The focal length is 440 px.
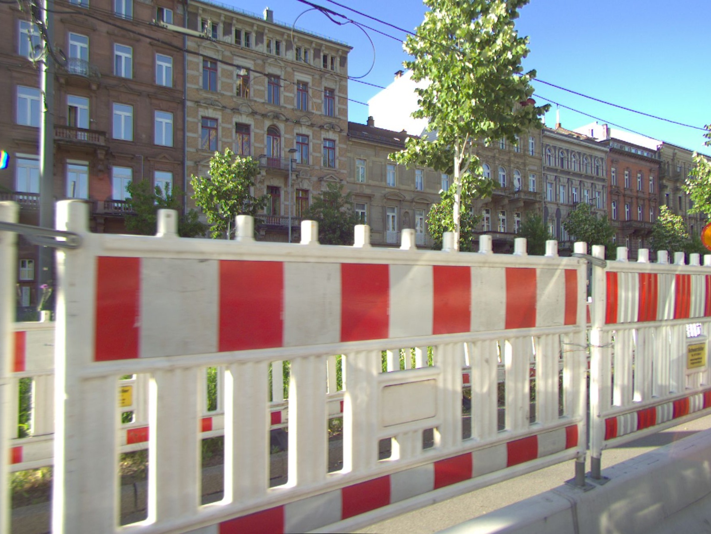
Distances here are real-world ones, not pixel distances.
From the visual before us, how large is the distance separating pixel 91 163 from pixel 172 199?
23.2 feet

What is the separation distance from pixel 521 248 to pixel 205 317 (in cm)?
3168

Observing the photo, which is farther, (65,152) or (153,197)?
(65,152)

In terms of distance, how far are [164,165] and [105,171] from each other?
11.1 ft

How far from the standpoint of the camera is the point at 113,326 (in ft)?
10.0

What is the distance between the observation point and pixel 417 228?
3813 centimetres

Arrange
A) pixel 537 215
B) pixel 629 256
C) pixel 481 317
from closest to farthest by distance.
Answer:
pixel 481 317, pixel 537 215, pixel 629 256

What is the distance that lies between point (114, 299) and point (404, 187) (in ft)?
77.0

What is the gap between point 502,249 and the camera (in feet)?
144

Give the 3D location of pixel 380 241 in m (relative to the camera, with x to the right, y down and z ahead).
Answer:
(1.97, -1.96, 35.68)

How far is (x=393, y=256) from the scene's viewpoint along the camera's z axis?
1454 inches

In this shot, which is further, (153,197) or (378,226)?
(378,226)

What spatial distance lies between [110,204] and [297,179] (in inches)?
495

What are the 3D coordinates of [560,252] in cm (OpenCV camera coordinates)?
(2172, -150, 4781)

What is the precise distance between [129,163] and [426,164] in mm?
24663

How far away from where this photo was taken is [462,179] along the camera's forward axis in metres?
6.27

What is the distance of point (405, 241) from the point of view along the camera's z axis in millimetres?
36903

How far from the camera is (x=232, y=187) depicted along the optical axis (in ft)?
47.3

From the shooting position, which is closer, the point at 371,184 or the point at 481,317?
the point at 481,317

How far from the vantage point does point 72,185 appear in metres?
24.2

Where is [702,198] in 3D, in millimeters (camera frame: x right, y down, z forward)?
(8779, -1672, 11600)

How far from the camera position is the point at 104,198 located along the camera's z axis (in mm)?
24116

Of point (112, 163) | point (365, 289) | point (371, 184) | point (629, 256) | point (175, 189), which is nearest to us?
point (365, 289)
